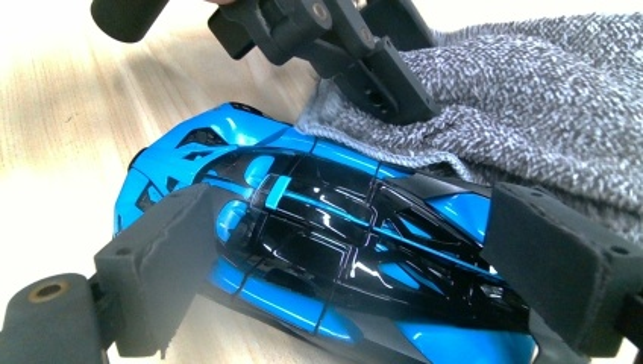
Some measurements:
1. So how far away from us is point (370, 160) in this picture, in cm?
11.4 cm.
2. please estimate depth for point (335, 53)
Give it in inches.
Depth: 4.3 in.
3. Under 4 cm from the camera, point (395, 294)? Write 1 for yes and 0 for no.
0
